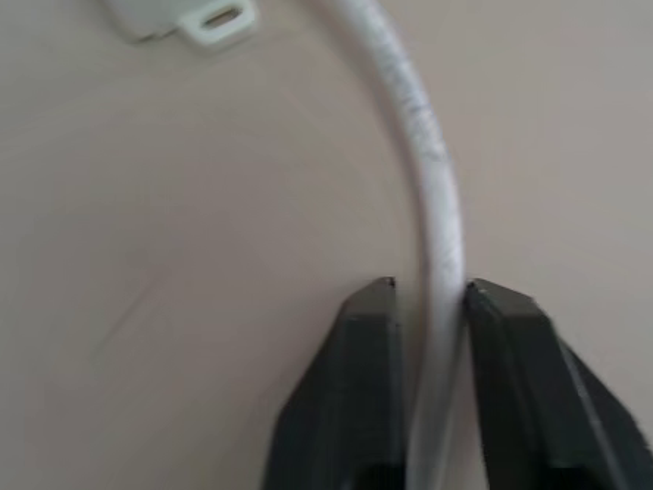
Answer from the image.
**Question:** Is point <556, 336> nearer the camera than point <280, 268> is? Return a boolean.
**Answer:** true

**Question:** Estimate how far from the lens point <97, 328> is. Tell me briefly.
**Answer:** Depth: 4.0 in.

**Question:** Camera-to-point <440, 295> range? Tell me briefly.
**Answer:** The camera is 3.9 in from point <440, 295>.

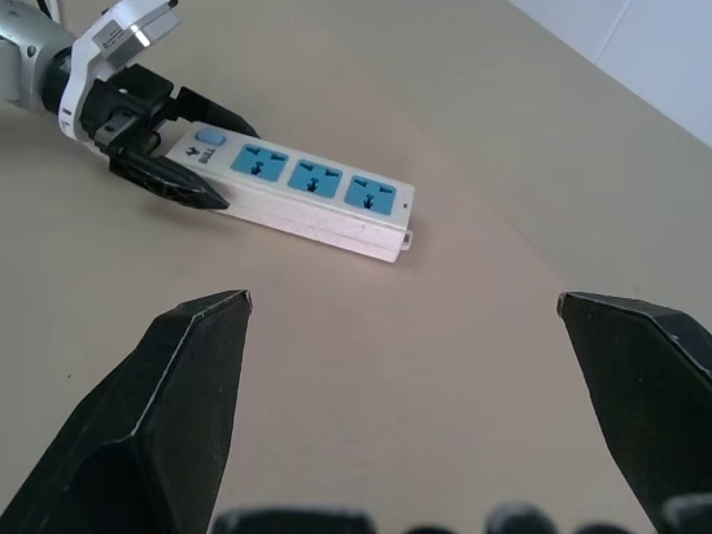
**Question:** Is point <489, 75> nearer the camera than point <314, 248> is? Return a boolean.
**Answer:** false

**Question:** Estimate how far from the lens point <586, 70> is. Tell me briefly.
**Answer:** Depth: 28.6 in.

**Question:** Camera-to-point <129, 52> range? Tell me briefly.
**Answer:** The camera is 12.3 in from point <129, 52>.

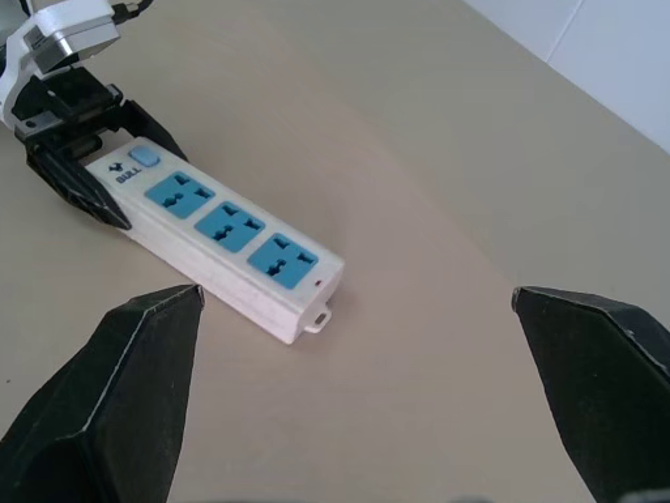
**Question:** Is point <410, 226> nearer the camera than point <99, 35> is? Return a boolean.
**Answer:** false

**Question:** Estimate how far from the lens point <395, 225> is. Tell me briefly.
**Answer:** Depth: 17.3 in.

**Question:** Camera-to-point <477, 64> range? Tell me briefly.
**Answer:** The camera is 28.2 in from point <477, 64>.

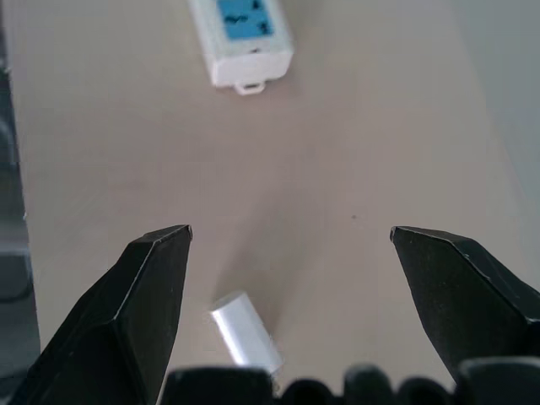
**Question:** Is point <168, 230> nearer the camera than point <15, 76> is? Return a boolean.
**Answer:** true

**Question:** Estimate how far from the lens point <280, 337> is. Tell me briefly.
**Answer:** Depth: 9.0 in.

**Question:** Camera-to-point <272, 338> range? Tell me briefly.
**Answer:** The camera is 8.9 in from point <272, 338>.

